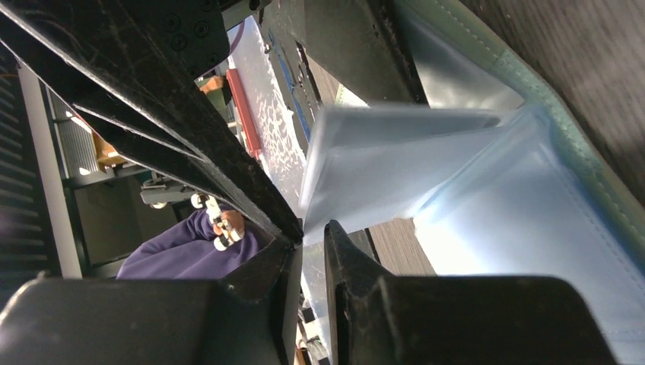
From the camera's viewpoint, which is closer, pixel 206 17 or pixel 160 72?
pixel 160 72

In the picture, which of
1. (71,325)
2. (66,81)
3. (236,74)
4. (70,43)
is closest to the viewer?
(71,325)

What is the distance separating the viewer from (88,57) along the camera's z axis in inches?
2.75

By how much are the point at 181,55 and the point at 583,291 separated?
151mm

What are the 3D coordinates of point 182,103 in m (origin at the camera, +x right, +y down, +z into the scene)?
(-0.032, -0.020, 0.077)

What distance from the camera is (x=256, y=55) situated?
48.4cm

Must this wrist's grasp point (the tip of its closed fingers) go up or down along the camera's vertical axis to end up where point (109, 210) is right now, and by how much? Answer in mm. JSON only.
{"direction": "down", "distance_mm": 254}

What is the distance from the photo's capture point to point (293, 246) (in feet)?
0.36

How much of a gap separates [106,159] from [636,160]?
4.39m

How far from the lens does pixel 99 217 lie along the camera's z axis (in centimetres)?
367.6

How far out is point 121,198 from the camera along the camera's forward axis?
383.7 cm

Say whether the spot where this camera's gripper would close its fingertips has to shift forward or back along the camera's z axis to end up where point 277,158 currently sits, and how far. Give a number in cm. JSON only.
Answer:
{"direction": "forward", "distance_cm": 44.0}

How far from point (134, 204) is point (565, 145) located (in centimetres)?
441.0

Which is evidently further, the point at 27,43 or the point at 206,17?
the point at 206,17

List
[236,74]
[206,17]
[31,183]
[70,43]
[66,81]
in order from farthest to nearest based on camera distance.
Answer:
[31,183] → [236,74] → [206,17] → [66,81] → [70,43]

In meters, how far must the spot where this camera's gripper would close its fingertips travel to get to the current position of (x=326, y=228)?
0.02

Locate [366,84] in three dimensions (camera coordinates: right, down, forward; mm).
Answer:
(18, -38, 121)

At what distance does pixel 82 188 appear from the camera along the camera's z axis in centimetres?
369.3

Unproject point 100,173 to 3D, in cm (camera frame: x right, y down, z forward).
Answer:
(-248.8, -14.6, 371.3)

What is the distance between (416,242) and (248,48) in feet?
1.49

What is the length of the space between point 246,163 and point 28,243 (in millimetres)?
3994

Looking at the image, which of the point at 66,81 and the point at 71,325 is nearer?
the point at 71,325

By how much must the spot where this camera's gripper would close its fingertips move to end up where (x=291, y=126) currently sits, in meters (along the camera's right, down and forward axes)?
(-0.030, -0.091, 0.253)

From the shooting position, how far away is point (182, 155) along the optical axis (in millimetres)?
114

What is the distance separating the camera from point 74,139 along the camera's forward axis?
144.46 inches

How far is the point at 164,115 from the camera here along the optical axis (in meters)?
0.08

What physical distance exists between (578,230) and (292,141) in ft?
1.19
